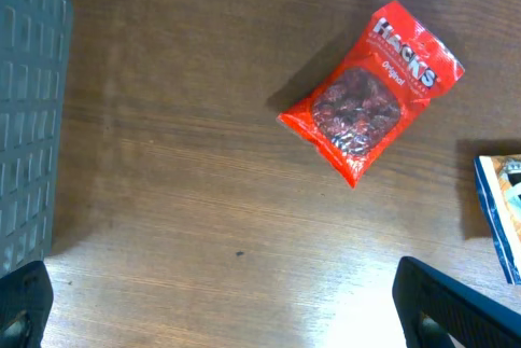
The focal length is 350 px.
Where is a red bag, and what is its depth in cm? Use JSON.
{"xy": [399, 69], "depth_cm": 35.1}
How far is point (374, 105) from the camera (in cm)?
35.1
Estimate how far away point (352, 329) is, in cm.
41.8
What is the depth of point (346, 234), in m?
0.403
